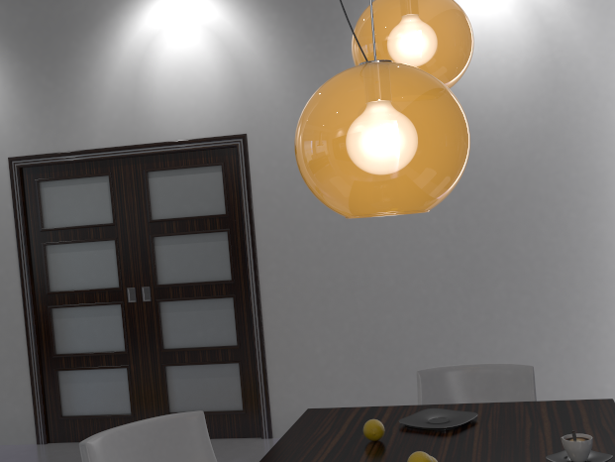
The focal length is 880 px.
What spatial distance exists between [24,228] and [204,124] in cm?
152

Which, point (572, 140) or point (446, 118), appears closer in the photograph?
point (446, 118)

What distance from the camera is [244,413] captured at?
236 inches

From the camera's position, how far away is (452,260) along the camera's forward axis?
5612 millimetres

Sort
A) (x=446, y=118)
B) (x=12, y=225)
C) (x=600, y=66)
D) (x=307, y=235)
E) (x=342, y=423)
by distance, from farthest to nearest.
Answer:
(x=12, y=225), (x=307, y=235), (x=600, y=66), (x=342, y=423), (x=446, y=118)

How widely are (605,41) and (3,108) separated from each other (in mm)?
4081

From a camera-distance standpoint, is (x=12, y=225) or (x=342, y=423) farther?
(x=12, y=225)

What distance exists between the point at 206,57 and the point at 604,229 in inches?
111

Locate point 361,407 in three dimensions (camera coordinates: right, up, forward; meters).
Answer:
(0.21, -0.67, 3.29)

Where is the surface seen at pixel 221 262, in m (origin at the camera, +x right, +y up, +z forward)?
(-0.59, -0.21, 6.00)

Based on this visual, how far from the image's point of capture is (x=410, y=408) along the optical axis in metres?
3.21

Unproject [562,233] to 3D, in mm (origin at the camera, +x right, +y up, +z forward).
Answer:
(1591, -16, 5448)

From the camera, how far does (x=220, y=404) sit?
19.9ft

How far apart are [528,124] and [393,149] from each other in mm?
4059

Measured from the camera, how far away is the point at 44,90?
6196mm

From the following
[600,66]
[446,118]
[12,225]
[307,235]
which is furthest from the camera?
[12,225]

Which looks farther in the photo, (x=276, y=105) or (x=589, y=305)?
(x=276, y=105)

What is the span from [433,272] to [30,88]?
308cm

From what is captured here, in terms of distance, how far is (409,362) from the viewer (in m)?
5.71

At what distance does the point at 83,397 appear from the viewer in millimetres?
6284

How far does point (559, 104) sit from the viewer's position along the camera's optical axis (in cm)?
541

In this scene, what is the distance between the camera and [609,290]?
17.7 feet

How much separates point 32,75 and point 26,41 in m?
0.24
